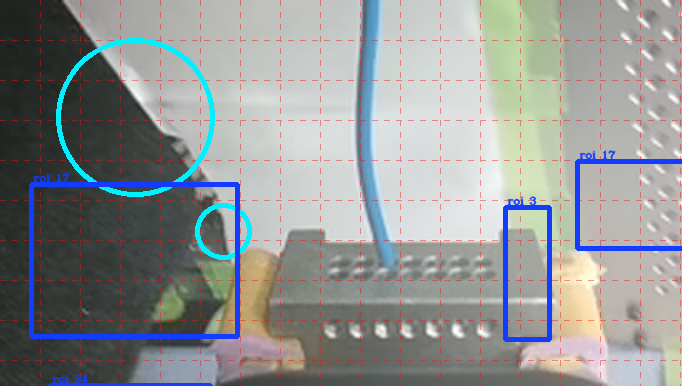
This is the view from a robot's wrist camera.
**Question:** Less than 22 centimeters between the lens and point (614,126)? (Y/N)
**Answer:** N.

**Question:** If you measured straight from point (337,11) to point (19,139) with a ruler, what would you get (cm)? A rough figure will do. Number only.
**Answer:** 25

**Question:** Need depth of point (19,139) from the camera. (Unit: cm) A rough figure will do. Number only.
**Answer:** 56

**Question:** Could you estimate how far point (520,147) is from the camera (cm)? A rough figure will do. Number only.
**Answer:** 48

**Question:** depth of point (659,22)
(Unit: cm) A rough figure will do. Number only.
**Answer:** 39

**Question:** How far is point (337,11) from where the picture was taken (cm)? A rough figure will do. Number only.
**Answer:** 46

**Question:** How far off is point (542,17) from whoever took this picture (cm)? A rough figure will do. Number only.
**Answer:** 41

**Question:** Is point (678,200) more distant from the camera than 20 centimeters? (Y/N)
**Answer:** Y.

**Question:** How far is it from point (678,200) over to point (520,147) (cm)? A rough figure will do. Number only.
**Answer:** 10

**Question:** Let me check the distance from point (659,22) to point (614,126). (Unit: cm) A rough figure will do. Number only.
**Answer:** 7

